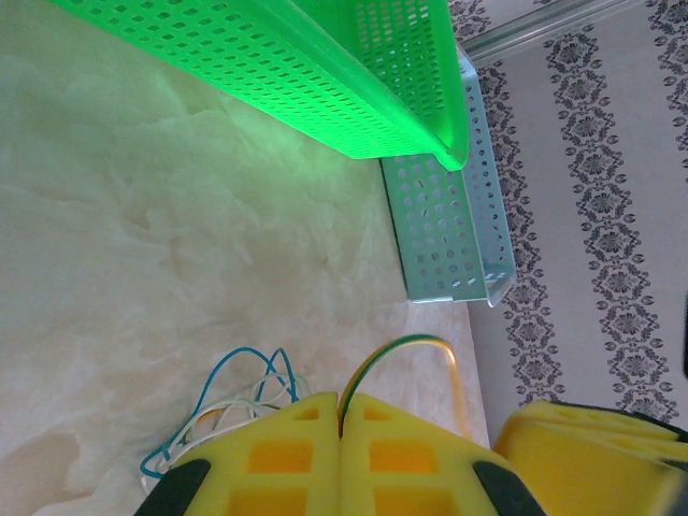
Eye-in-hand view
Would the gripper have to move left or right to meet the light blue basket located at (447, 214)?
right
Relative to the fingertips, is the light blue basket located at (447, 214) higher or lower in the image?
The light blue basket located at (447, 214) is higher in the image.
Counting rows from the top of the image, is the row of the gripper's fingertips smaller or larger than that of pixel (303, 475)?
The row number is smaller for the gripper's fingertips.
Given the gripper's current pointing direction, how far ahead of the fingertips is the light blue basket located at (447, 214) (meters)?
0.320 m ahead.
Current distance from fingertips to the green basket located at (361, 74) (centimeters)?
15.6 cm, roughly.
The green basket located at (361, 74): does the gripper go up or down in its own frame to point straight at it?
In the gripper frame, pointing straight at the green basket located at (361, 74) requires the gripper to move up.
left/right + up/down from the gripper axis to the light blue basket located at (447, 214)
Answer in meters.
Move 0.104 m to the right and 0.067 m down.
